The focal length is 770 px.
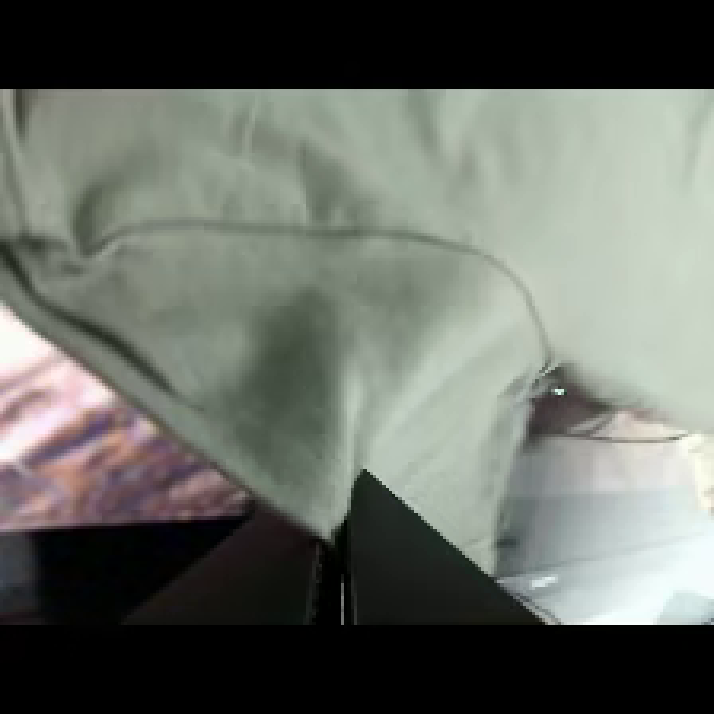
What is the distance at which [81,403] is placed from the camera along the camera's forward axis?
0.204 meters

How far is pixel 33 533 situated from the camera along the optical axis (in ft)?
0.675

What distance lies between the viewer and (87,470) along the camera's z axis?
21.0cm

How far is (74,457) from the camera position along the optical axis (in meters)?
0.207

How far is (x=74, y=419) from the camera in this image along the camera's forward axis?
20.4 centimetres

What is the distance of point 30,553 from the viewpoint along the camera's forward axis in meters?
0.206

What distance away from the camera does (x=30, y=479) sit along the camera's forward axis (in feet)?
0.658

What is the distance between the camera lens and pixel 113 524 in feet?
0.720

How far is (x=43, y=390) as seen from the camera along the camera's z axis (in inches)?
7.71
